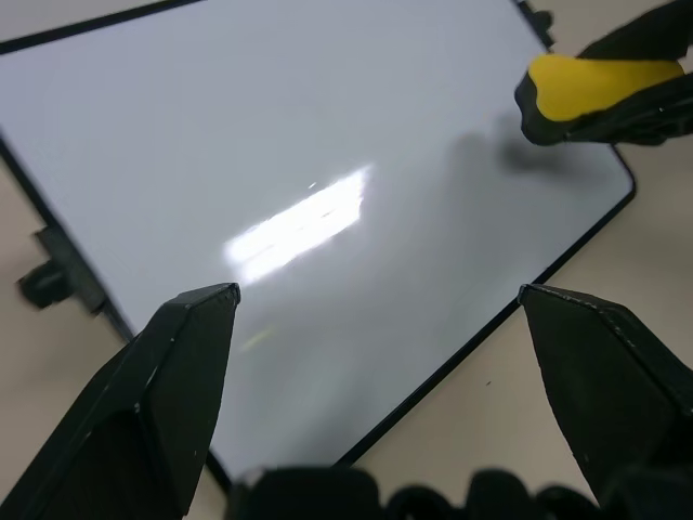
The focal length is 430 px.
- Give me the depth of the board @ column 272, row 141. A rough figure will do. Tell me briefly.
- Approximately 17 cm.
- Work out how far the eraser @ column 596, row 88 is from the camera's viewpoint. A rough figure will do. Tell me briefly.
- 18 cm, roughly.
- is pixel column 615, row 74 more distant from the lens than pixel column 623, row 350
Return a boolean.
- True
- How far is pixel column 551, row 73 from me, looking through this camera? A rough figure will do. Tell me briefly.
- Roughly 18 cm from the viewpoint.
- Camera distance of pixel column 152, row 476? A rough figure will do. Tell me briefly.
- Approximately 6 cm.
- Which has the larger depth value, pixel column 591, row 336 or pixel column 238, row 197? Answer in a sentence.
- Pixel column 238, row 197 is further.
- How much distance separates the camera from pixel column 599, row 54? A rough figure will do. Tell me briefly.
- About 18 cm from the camera.
